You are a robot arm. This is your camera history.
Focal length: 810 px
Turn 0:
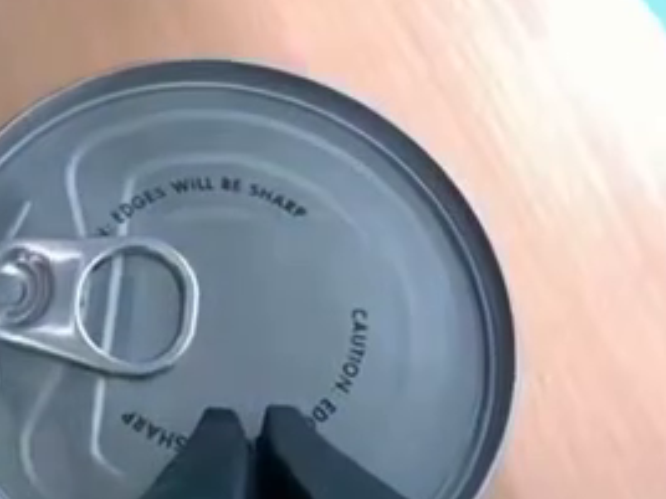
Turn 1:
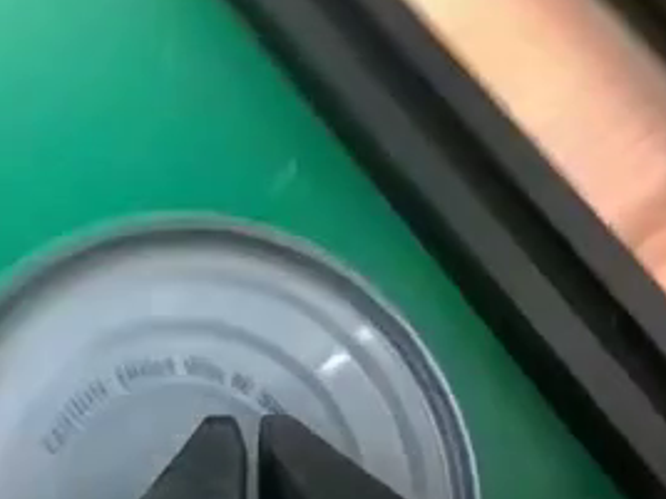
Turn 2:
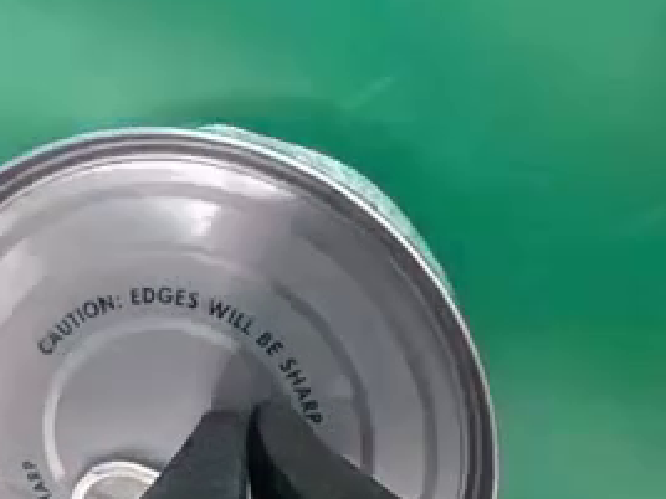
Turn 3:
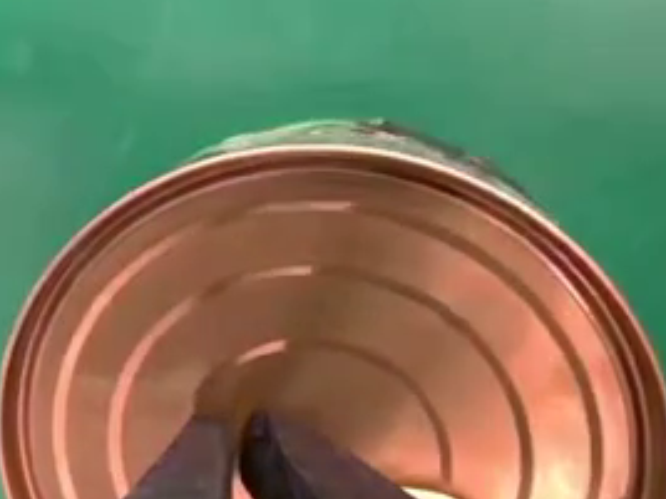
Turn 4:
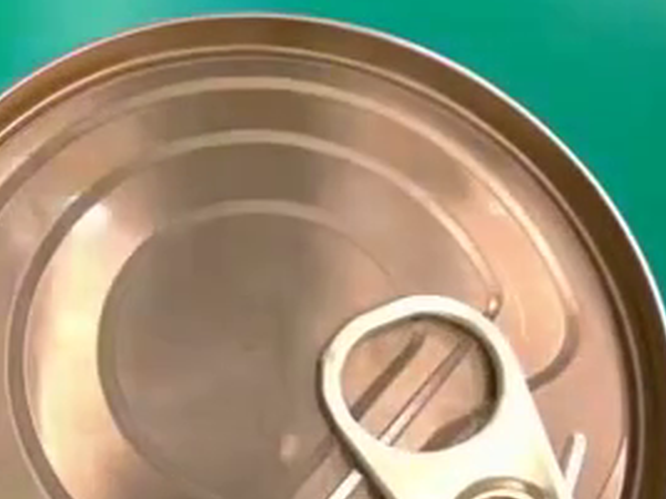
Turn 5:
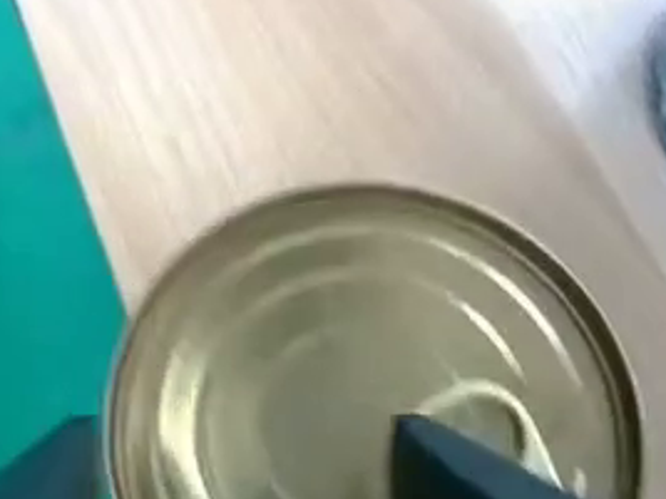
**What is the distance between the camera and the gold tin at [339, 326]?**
About 14.3 cm.

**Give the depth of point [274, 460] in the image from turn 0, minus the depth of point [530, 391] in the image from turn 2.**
-2.7 cm.

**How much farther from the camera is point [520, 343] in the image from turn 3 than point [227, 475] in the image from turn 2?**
3.6 cm.

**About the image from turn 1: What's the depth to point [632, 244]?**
About 15.0 cm.

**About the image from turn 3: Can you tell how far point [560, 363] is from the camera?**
About 12.0 cm.

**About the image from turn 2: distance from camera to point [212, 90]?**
About 10.8 cm.

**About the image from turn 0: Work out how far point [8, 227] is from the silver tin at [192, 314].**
About 3.0 cm.

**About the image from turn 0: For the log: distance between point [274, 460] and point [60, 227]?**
About 4.8 cm.

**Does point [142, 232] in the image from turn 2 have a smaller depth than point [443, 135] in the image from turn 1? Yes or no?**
Yes.

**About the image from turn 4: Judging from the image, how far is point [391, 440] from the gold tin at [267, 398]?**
About 1.3 cm.

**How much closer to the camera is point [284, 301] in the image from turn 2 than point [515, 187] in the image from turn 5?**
8.4 cm.

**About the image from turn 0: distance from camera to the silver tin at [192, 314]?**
About 11.1 cm.

